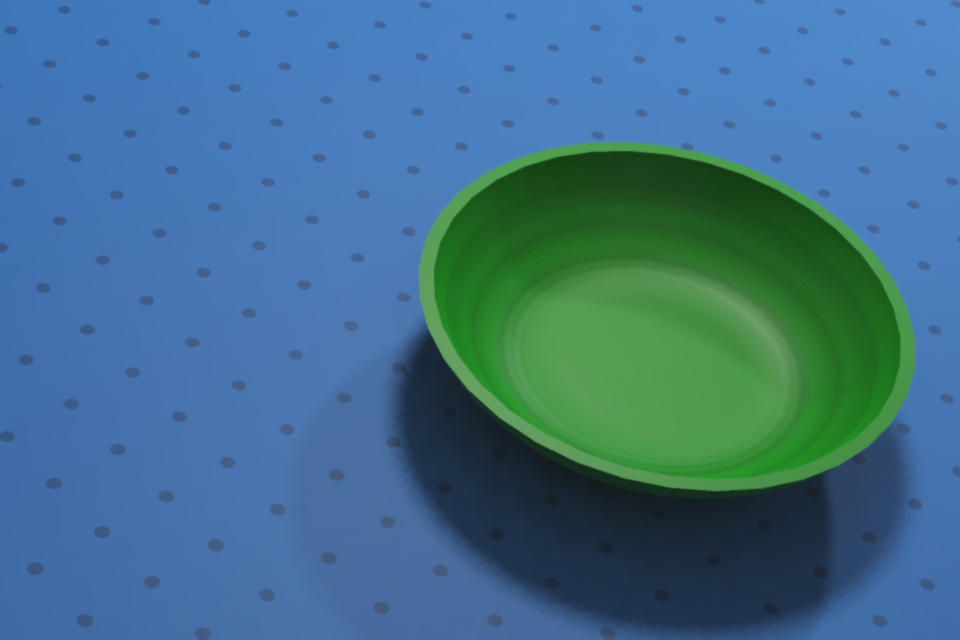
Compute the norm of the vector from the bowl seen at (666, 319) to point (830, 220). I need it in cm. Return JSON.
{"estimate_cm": 4.1}
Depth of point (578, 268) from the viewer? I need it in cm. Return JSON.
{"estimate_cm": 49.5}
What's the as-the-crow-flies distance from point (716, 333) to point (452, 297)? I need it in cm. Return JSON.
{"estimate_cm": 5.9}
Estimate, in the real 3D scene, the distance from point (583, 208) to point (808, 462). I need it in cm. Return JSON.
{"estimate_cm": 8.3}
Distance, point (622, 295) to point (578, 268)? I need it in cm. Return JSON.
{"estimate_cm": 1.1}
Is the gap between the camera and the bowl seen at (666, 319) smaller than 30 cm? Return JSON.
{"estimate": false}
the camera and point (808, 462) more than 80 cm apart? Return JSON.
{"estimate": false}
